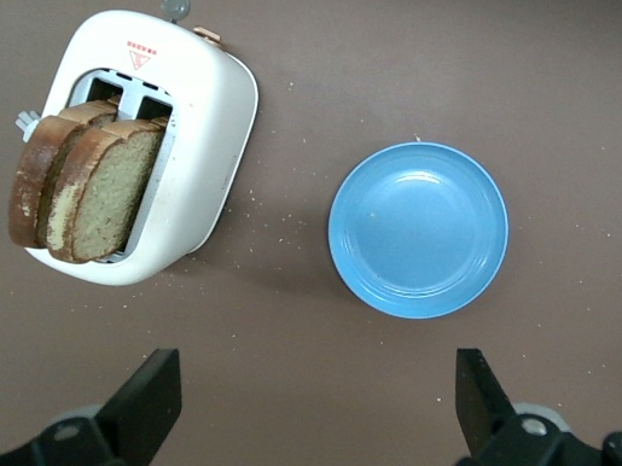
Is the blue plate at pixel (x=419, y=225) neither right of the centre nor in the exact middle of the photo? No.
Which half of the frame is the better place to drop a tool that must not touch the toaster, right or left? Right.
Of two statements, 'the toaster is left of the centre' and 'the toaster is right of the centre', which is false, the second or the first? The second.
